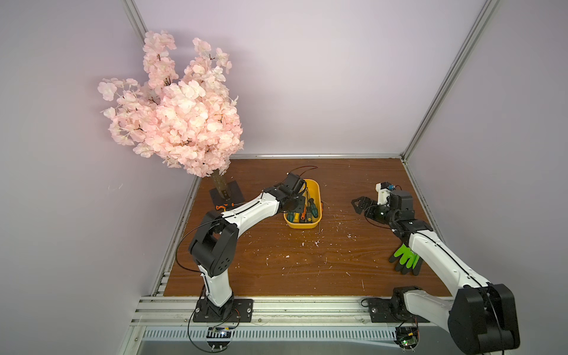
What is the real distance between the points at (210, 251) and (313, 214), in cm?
55.9
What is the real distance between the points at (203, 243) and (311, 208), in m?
0.575
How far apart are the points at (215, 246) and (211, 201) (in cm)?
61.2
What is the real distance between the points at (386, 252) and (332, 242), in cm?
22.1
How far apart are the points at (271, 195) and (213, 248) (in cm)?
22.7
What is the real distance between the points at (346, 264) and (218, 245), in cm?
57.1
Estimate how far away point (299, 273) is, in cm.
83.3
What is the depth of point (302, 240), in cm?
91.5
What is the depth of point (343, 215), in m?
0.993
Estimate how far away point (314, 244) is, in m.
0.904
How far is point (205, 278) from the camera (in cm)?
54.5
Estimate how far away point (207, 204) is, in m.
1.040
